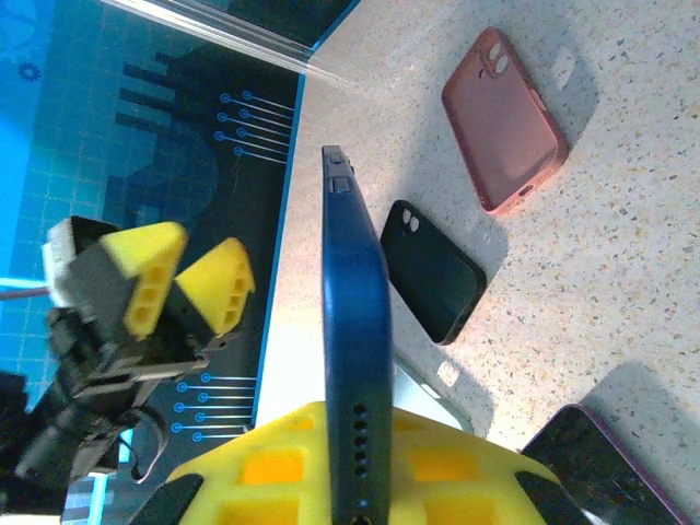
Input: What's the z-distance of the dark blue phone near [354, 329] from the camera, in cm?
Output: 4.9 cm
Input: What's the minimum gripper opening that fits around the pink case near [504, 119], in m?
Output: 0.076 m
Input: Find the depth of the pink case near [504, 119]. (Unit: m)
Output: 0.327 m
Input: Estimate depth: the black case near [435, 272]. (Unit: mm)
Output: 373 mm
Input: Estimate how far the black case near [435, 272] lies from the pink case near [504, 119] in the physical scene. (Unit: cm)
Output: 13.4 cm
